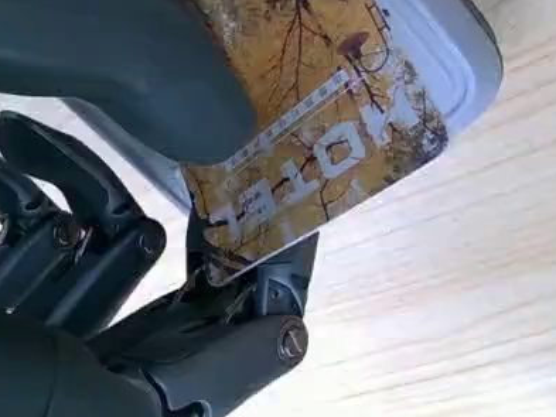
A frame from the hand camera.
Compare the spot at x=501, y=34 with the grey sensor plate at pixel x=439, y=33: which one is closer to the camera? Reply in plain English.

Should be the grey sensor plate at pixel x=439, y=33.

Find the depth of the spot at x=552, y=163. In cm, please. Reply in plain English.

Its depth is about 17.5cm.

How far does the spot at x=505, y=355 lie from the point of view of this shot? In cm, please. Reply in plain English.

I'd estimate 22.4cm.

Of the spot at x=238, y=298 and the spot at x=508, y=123, which sits deeper in the scene? Reply in plain English.

The spot at x=508, y=123, it's more distant.

Seen from the camera, which is farther off, the spot at x=515, y=276 or the spot at x=229, y=290? Reply in plain English.

The farther one is the spot at x=515, y=276.

How much is the distance from the spot at x=552, y=163 to the spot at x=515, y=276? In cm, please. Reply in plain English.

I'd say 4.4cm.

The spot at x=501, y=34 from the grey sensor plate at pixel x=439, y=33, distance? In cm, please. Reply in plain English.

I'd say 3.2cm.

Distance from the spot at x=505, y=355 to the spot at x=238, y=298? In cm, please. Reply in plain English.

It comes to 13.1cm.

